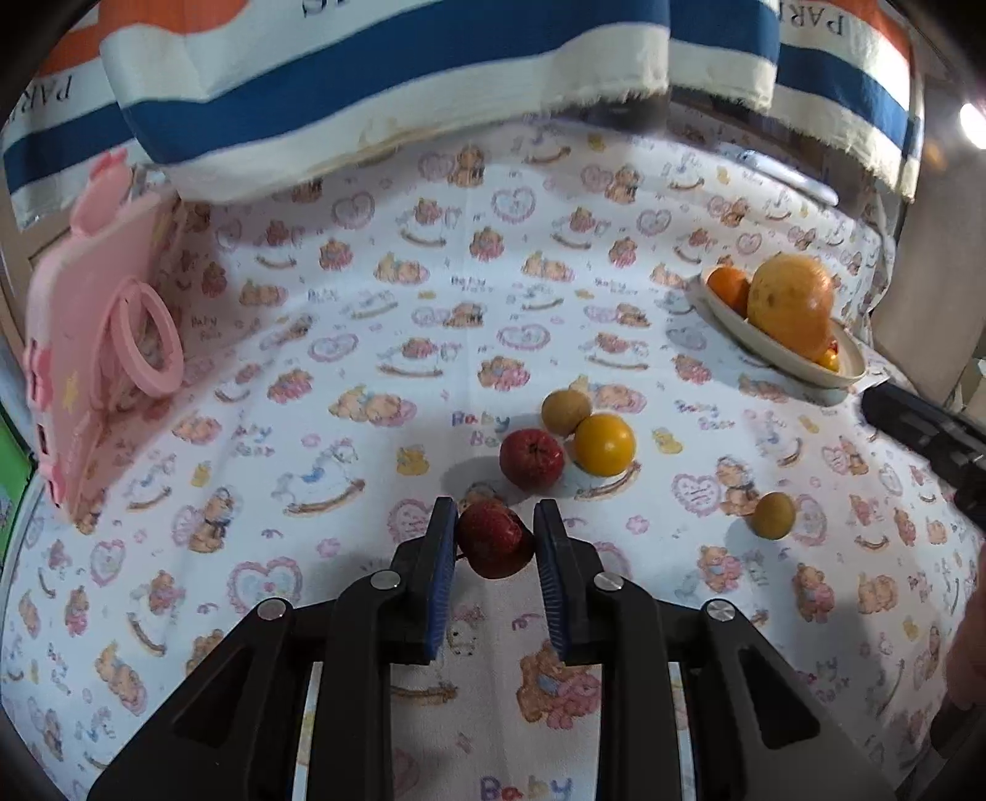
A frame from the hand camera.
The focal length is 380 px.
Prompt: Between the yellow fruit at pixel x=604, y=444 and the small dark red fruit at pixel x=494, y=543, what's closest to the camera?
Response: the small dark red fruit

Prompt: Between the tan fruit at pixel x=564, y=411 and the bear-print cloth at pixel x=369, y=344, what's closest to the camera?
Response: the tan fruit

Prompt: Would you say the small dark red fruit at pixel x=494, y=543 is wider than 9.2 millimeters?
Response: yes

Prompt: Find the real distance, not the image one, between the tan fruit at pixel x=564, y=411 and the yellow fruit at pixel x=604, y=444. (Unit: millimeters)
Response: about 28 millimeters

